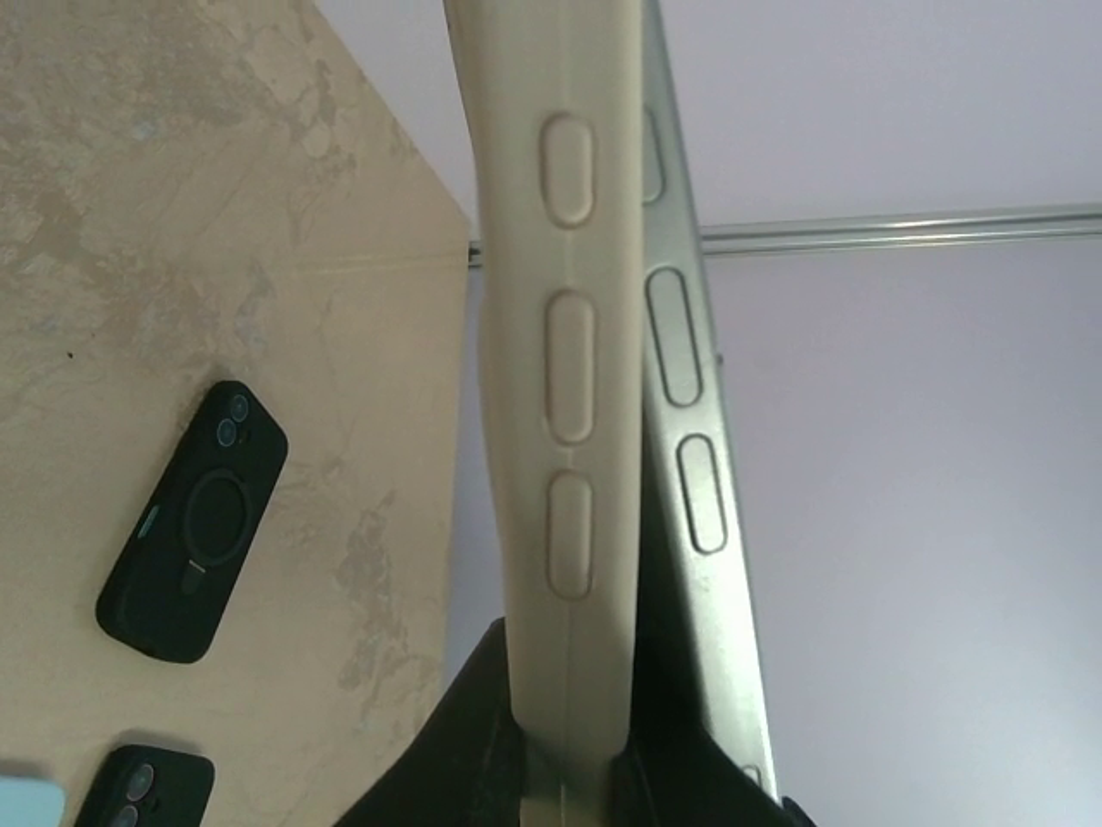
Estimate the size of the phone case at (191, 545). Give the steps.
Real size ~ 14.9 cm
Endpoints: (139, 651), (261, 407)
Size in pixels = sqrt((261 - 139)**2 + (651 - 407)**2) = 273 px
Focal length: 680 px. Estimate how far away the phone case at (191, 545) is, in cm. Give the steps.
Depth = focal length * real size / size in pixels = 680 * 14.9 / 273 = 37.1 cm
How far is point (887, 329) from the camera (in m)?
0.78
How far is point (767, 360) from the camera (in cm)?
79.7
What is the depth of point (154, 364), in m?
0.35
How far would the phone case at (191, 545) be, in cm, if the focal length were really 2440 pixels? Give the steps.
Depth = focal length * real size / size in pixels = 2440 * 14.9 / 273 = 133.2 cm
